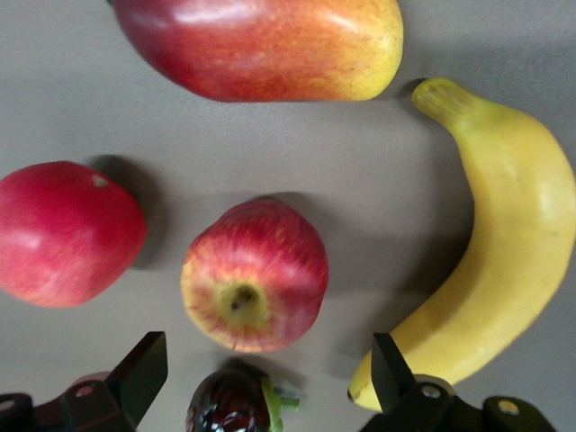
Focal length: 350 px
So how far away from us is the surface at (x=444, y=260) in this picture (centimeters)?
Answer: 20cm
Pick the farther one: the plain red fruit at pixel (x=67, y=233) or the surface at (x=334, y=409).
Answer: the surface at (x=334, y=409)
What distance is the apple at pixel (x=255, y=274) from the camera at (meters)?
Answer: 0.15m
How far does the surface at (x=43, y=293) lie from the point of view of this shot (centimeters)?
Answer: 17cm
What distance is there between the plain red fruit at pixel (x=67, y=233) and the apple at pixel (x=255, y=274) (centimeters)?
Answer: 9cm
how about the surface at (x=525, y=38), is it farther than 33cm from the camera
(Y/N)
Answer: N
